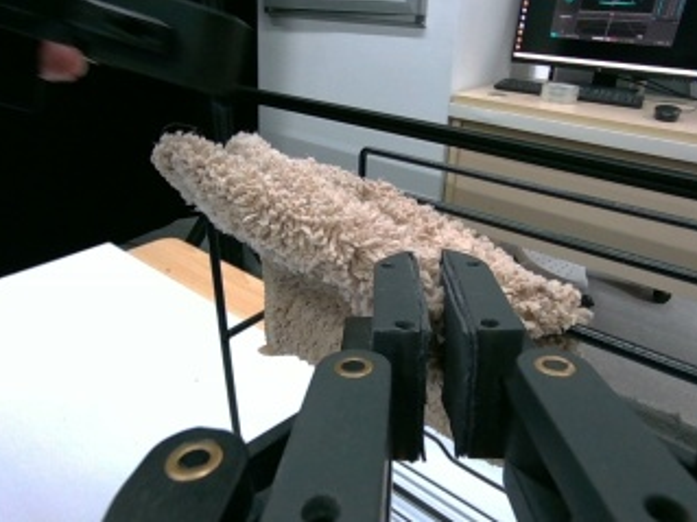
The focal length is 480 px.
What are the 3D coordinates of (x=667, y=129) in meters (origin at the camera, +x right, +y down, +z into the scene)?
(0.758, -0.312, 1.064)

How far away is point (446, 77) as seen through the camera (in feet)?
4.430

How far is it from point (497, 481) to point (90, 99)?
5.179 feet

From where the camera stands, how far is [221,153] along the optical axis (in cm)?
17.6

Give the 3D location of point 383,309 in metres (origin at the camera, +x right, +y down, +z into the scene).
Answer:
(0.006, 0.008, 0.083)

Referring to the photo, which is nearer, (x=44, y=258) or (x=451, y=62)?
(x=451, y=62)

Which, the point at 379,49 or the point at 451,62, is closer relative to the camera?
the point at 451,62

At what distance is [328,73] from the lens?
159.8 centimetres

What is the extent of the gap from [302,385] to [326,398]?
16.89 inches

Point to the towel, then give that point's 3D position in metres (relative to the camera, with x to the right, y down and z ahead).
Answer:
(339, 232), at (-0.002, -0.008, 0.136)

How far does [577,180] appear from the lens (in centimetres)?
124.8

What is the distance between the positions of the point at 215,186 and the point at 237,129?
162.1 centimetres

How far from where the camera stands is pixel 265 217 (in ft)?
0.517

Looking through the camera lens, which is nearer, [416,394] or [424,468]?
[416,394]

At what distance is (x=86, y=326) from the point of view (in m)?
0.560

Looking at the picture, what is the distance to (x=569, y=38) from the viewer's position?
1477 millimetres

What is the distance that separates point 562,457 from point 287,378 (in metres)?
0.448

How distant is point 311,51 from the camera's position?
63.35 inches
